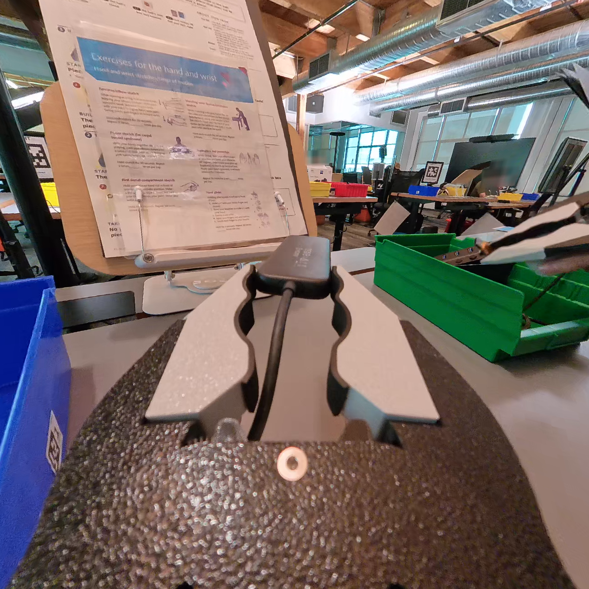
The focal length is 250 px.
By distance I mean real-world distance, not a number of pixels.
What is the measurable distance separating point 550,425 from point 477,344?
0.108 meters

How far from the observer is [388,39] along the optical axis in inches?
138.49

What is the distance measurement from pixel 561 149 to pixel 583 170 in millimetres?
466

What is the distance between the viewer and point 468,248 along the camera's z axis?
1.591ft

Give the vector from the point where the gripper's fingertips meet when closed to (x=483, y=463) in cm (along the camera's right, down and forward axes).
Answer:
(4.1, 5.1, -9.9)

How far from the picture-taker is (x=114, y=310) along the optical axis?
15.19 inches

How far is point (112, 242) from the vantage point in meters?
0.292

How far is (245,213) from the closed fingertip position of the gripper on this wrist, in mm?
256

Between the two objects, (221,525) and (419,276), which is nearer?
(221,525)

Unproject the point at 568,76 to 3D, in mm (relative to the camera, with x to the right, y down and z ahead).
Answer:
(751, -596, 676)

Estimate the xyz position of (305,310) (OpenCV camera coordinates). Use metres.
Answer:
(0.019, 0.027, 0.418)

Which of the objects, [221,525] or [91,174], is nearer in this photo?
[221,525]

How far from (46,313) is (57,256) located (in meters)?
0.577

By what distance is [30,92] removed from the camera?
3.343ft

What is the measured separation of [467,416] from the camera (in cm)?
6.2

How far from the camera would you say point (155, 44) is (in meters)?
0.332

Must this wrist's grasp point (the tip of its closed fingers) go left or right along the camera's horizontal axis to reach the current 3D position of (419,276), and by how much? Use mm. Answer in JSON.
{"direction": "right", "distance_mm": 205}

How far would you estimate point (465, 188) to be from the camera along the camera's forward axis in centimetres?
332.1

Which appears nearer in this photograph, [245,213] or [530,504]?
[530,504]

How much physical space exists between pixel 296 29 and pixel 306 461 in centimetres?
672.1

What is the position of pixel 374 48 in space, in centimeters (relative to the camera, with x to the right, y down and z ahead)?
(120.5, -372.5, 373.9)

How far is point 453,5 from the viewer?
2.737 m

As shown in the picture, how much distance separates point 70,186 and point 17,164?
415mm

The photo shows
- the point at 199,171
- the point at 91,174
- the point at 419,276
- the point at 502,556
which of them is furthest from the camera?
the point at 419,276

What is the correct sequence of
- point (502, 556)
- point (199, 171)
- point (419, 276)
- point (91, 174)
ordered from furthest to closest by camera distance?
point (419, 276) → point (199, 171) → point (91, 174) → point (502, 556)

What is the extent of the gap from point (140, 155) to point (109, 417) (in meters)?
0.361

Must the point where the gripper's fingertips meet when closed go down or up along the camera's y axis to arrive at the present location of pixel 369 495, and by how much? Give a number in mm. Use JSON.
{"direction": "down", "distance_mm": 52}
